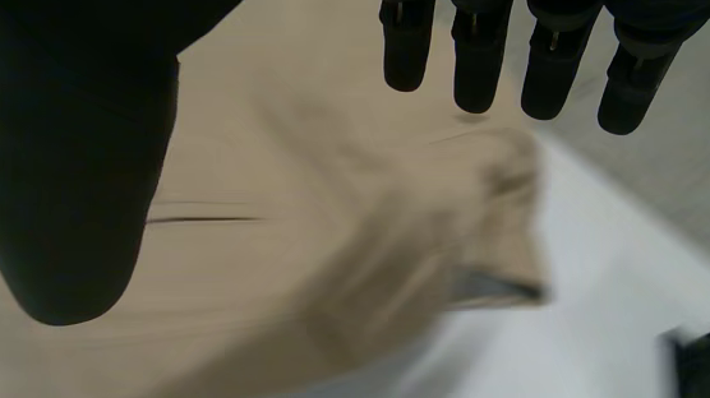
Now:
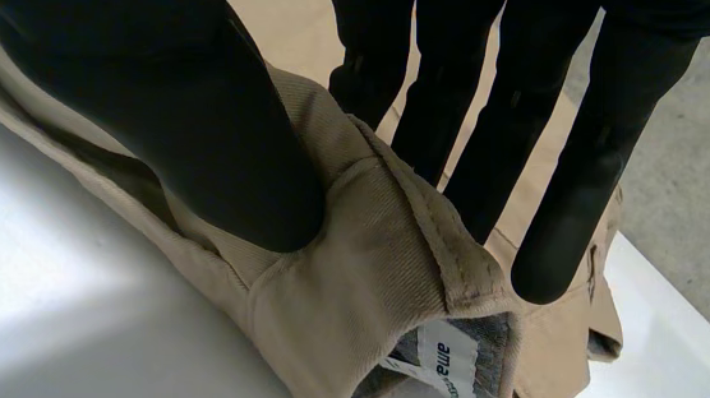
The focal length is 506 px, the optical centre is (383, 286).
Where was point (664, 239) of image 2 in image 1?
[648, 172]
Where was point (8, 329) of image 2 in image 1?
out of view
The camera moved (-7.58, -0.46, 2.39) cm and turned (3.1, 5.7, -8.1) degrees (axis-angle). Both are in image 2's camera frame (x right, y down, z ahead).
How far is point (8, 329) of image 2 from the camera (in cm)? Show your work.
Same point in image 1: out of view, so can't triangulate
Depth ≈ 13.0 cm
